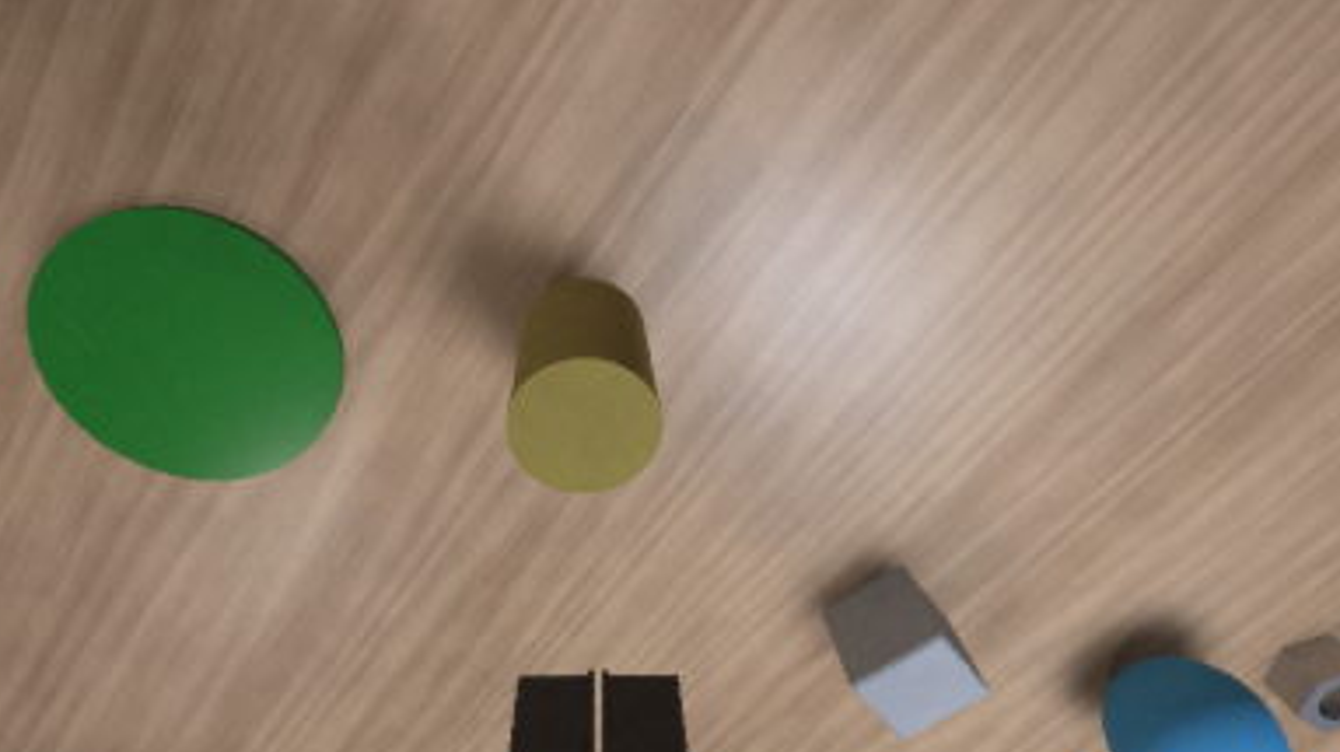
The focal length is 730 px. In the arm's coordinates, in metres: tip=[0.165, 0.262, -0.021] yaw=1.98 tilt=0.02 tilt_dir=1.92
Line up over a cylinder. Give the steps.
Cylinder: at (582, 389)
Going straight down, the gripper lands at: (593, 449)
Gap right in the image ~ -0.002 m
Gap up in the image ~ 0.017 m
Image right, in the arm's axes = (cos(yaw), sin(yaw)) = (cos(1.98), sin(1.98)) = (-0.398, 0.917)
Image up, in the arm's axes = (-sin(yaw), cos(yaw)) = (-0.917, -0.398)
Move = gap right * image right + gap up * image up = -0.002 * (-0.398, 0.917) + 0.017 * (-0.917, -0.398) = (-0.015, -0.009) m
Target = tip + move = (0.165, 0.262) + (-0.015, -0.009) = (0.150, 0.253) m
Length of the move = sqrt((-0.015)**2 + (-0.009)**2) = 0.017 m
Lined up already (within 0.02 m)? 0.017 < 0.02, so yes
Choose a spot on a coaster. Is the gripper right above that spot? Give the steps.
Coaster: at (187, 344)
Going straight down, the gripper lands at: (593, 449)
Gap right in the image ~ -0.124 m
Gap up in the image ~ 0.007 m
Image right, in the arm's axes = (cos(yaw), sin(yaw)) = (cos(1.98), sin(1.98)) = (-0.398, 0.917)
Image up, in the arm's axes = (-sin(yaw), cos(yaw)) = (-0.917, -0.398)
Move = gap right * image right + gap up * image up = -0.124 * (-0.398, 0.917) + 0.007 * (-0.917, -0.398) = (0.043, -0.116) m
Target = tip + move = (0.165, 0.262) + (0.043, -0.116) = (0.208, 0.146) m
Length of the move = sqrt(0.043**2 + (-0.116)**2) = 0.124 m
Lined up (within 0.02 m)? 0.124 >= 0.02, so no
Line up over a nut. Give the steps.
Nut: at (1320, 673)
Going straight down, the gripper lands at: (593, 449)
Gap right in the image ~ 0.287 m
Gap up in the image ~ -0.135 m
Image right, in the arm's axes = (cos(yaw), sin(yaw)) = (cos(1.98), sin(1.98)) = (-0.398, 0.917)
Image up, in the arm's axes = (-sin(yaw), cos(yaw)) = (-0.917, -0.398)
Move = gap right * image right + gap up * image up = 0.287 * (-0.398, 0.917) + (-0.135) * (-0.917, -0.398) = (0.010, 0.317) m
Target = tip + move = (0.165, 0.262) + (0.010, 0.317) = (0.175, 0.579) m
Length of the move = sqrt(0.010**2 + 0.317**2) = 0.317 m
Lined up already (within 0.02 m)? 0.317 >= 0.02, so no
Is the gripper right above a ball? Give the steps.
Ball: at (1198, 743)
Going straight down, the gripper lands at: (593, 449)
Gap right in the image ~ 0.212 m
Gap up in the image ~ -0.132 m
Image right, in the arm's axes = (cos(yaw), sin(yaw)) = (cos(1.98), sin(1.98)) = (-0.398, 0.917)
Image up, in the arm's axes = (-sin(yaw), cos(yaw)) = (-0.917, -0.398)
Move = gap right * image right + gap up * image up = 0.212 * (-0.398, 0.917) + (-0.132) * (-0.917, -0.398) = (0.037, 0.247) m
Target = tip + move = (0.165, 0.262) + (0.037, 0.247) = (0.202, 0.509) m
Length of the move = sqrt(0.037**2 + 0.247**2) = 0.250 m
Lined up (within 0.02 m)? 0.250 >= 0.02, so no
